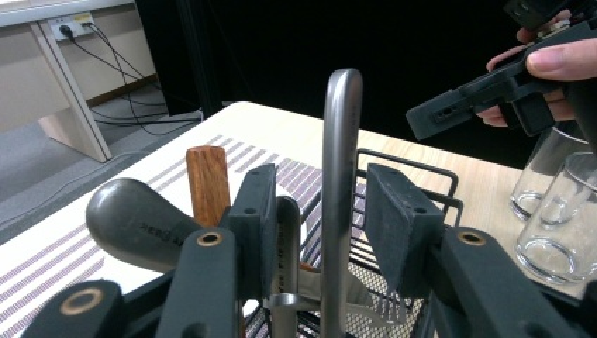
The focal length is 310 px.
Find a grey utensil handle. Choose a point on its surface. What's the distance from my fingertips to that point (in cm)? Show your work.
Where the fingertips would meet: at (325, 187), depth ≈ 11.2 cm
Grey utensil handle: at (137, 224), depth ≈ 7.3 cm
Ahead = object depth − fingertip depth = 7.3 − 11.2 = -3.9 cm
Right of the fingertips ≈ -4.9 cm
Down from the fingertips ≈ 0.7 cm
Straight-line distance = √(ahead² + right² + down²) = √((-3.9)² + (-4.9)² + 0.7²) = 6.3 cm
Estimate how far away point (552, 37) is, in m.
0.177
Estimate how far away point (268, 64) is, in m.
1.354
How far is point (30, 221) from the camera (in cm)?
127.6
